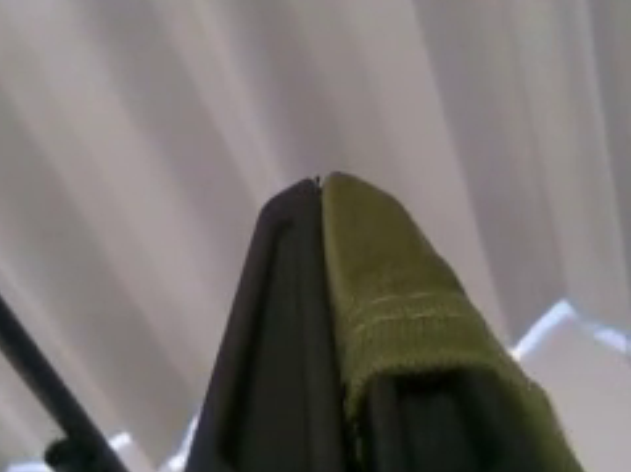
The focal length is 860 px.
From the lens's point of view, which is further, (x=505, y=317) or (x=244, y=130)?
(x=505, y=317)

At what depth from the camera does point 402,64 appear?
1.152 meters

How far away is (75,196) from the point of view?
4.084ft

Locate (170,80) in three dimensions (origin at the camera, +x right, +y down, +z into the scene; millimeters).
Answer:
(-194, -208, 1133)

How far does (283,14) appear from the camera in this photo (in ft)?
3.595

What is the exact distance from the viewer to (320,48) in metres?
1.135

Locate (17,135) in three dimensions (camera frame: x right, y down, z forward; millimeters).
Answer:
(-414, -139, 1164)

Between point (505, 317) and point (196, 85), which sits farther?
point (505, 317)

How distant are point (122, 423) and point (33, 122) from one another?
22.62 inches

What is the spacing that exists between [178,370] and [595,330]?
71.4 centimetres

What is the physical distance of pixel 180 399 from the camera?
1.504 meters

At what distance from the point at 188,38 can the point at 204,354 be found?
22.91 inches

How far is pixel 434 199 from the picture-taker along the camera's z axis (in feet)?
4.243

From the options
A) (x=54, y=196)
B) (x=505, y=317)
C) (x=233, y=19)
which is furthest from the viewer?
(x=505, y=317)

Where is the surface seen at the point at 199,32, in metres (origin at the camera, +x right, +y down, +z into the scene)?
(-0.148, -0.259, 1.085)

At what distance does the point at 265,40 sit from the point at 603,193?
1.804 ft

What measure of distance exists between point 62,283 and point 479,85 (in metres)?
0.688

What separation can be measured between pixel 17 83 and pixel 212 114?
26.5 centimetres

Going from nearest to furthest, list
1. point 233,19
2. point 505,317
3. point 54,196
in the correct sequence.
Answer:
point 233,19 → point 54,196 → point 505,317

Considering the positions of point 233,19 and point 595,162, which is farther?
point 595,162

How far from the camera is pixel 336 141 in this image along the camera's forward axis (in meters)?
1.224

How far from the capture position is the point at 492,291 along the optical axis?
1.393 m

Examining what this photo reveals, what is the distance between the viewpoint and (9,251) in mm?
1245
